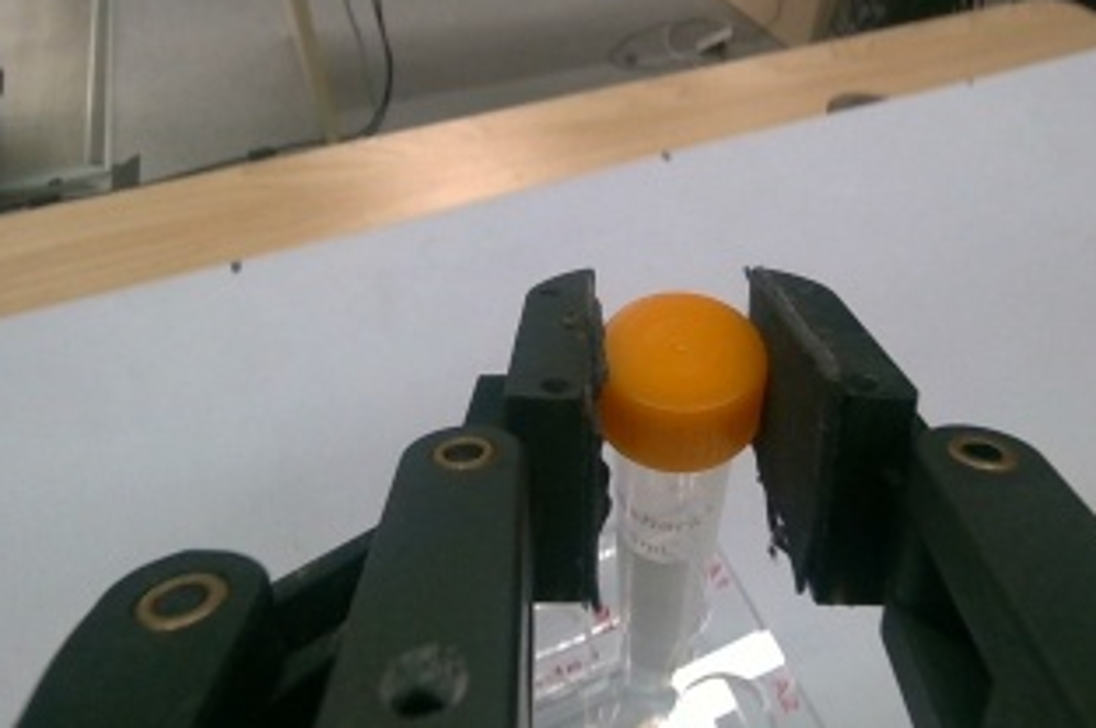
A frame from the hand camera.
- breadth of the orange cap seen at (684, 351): 19 mm.
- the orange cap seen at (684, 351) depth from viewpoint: 95 mm.
